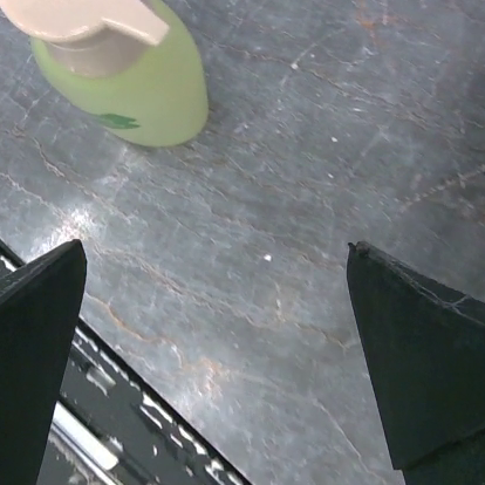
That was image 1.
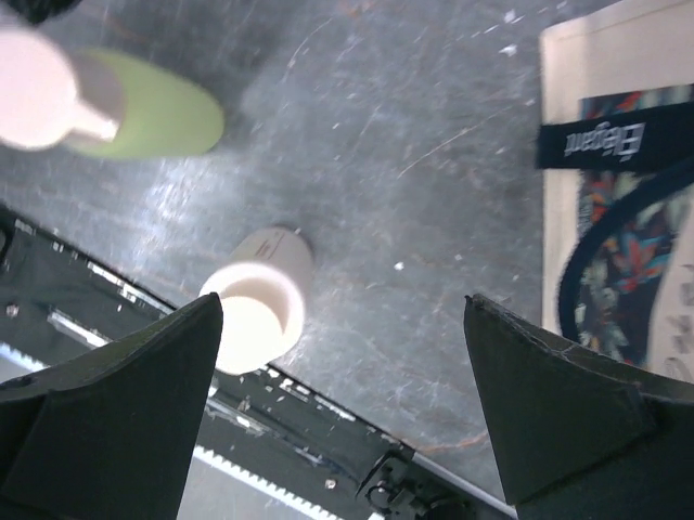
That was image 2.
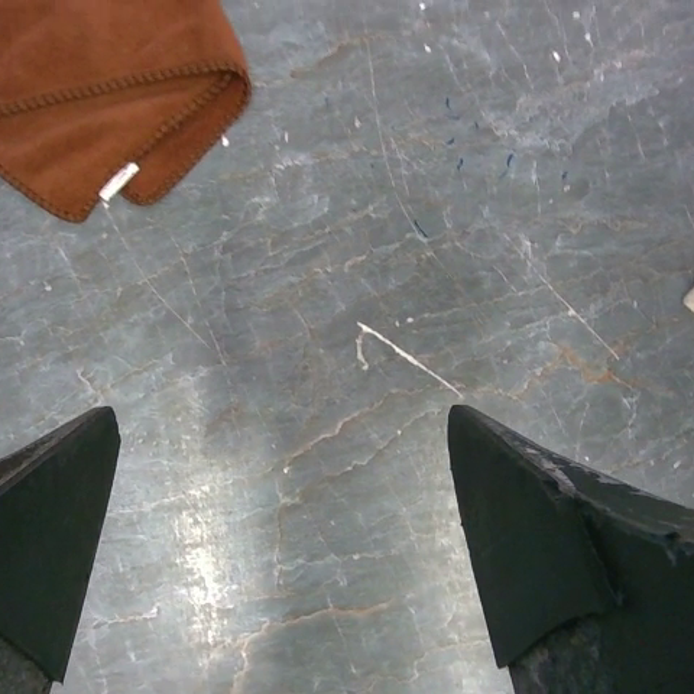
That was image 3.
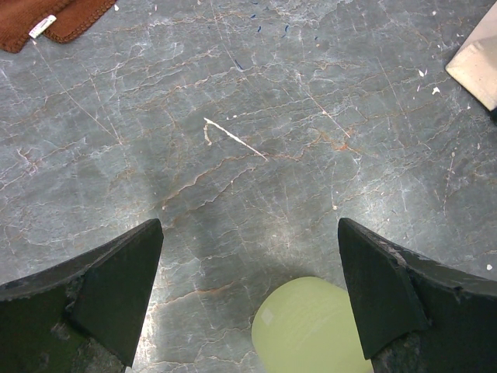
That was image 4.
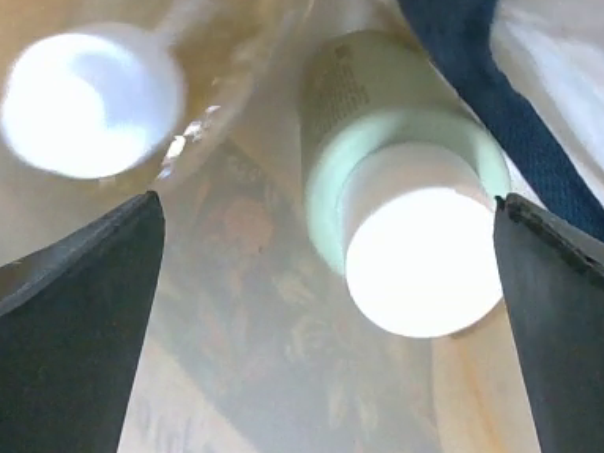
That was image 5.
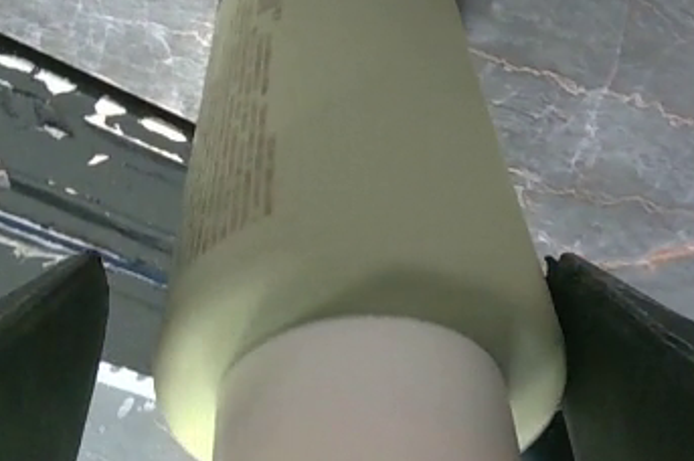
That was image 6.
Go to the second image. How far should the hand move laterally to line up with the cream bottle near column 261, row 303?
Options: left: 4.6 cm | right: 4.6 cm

left: 4.6 cm

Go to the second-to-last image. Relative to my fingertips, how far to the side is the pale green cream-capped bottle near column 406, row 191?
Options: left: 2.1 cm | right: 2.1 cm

right: 2.1 cm

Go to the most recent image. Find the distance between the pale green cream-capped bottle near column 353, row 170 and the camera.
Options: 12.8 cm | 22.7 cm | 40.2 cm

12.8 cm

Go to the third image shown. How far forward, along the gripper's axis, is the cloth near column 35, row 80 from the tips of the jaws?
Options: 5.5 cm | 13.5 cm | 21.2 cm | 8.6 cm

21.2 cm

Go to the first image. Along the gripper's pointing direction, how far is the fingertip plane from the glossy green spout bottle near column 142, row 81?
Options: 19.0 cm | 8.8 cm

8.8 cm

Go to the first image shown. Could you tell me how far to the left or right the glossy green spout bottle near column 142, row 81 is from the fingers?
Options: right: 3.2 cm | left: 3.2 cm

left: 3.2 cm

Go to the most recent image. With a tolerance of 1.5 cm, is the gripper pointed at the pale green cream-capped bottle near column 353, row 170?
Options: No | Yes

No

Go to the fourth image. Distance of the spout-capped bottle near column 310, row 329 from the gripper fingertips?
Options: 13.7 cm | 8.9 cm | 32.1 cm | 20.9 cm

8.9 cm

